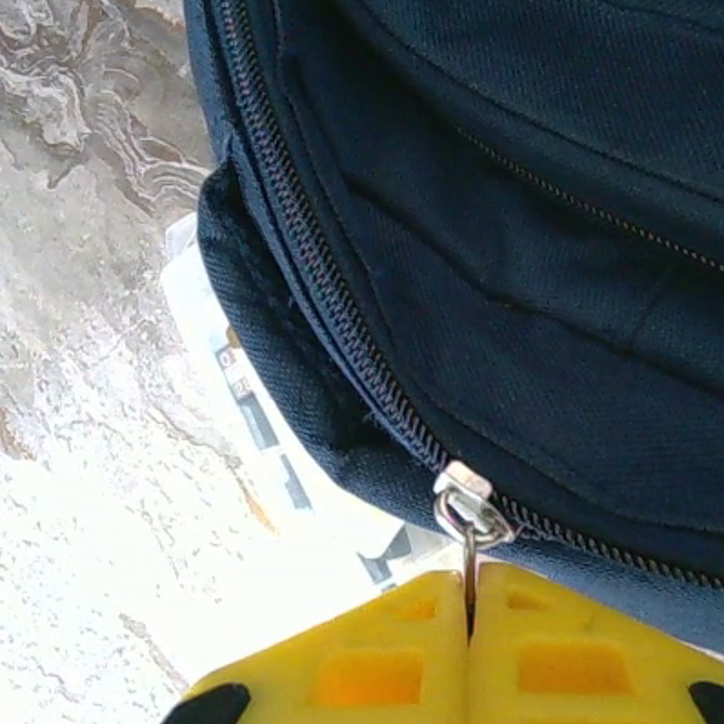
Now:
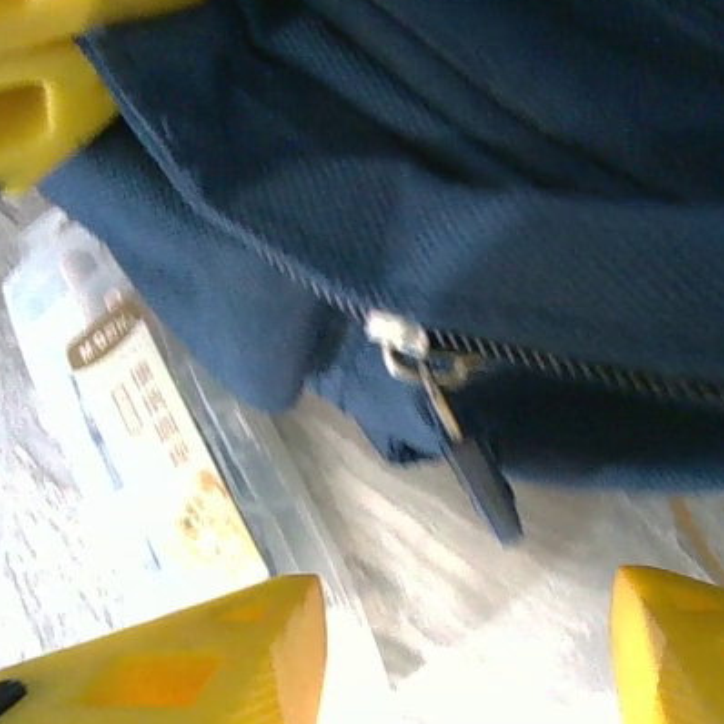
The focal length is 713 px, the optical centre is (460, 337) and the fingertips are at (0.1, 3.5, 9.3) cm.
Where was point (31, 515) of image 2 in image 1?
[166, 466]
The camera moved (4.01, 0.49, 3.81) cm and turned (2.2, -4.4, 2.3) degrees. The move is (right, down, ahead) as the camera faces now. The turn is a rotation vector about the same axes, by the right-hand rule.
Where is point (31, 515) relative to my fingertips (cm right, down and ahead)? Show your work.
In image 1: (166, 466)
Lens distortion: small
Corrected for the turn = (166, 466) rotated by (-2.2, 4.4, -2.3) degrees = (232, 501)
Parallax in x = 232 - 31 = 201 px
Pixels from centre = 232 - 460 = -228 px
Depth = (focal length * move right - pixels from centre * move ahead) / parallax = (713 * 4.01 - (-228) * 3.81) / 201 = (2859.13 - (-868.68)) / 201 = 3727.81 / 201 = 18.5 cm
Right of the camera = (x - centre x) * depth / focal length = (31 - 460) * 18.5 / 713 = -11.1 cm
Down from the camera = (y - centre y) * depth / focal length = (515 - 337) * 18.5 / 713 = 4.6 cm
From the fingertips = (right, down, depth) - fingertips = (-11.1, 4.6, 18.5) - (0.1, 3.5, 9.3) = (-11.2, 1.1, 9.2) cm
Would the fingertips close on that exact spot? no
